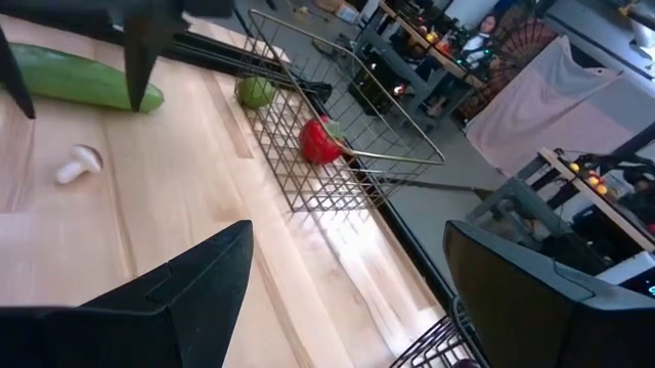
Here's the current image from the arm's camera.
Comparing how far the green round fruit @ (x=256, y=93) and the small white mushroom @ (x=87, y=159) are from the camera, the farther is the green round fruit.
The green round fruit @ (x=256, y=93) is approximately 6 centimeters in width.
A straight line from the tomato @ (x=319, y=148) to the green round fruit @ (x=256, y=93) would be 13 centimeters long.
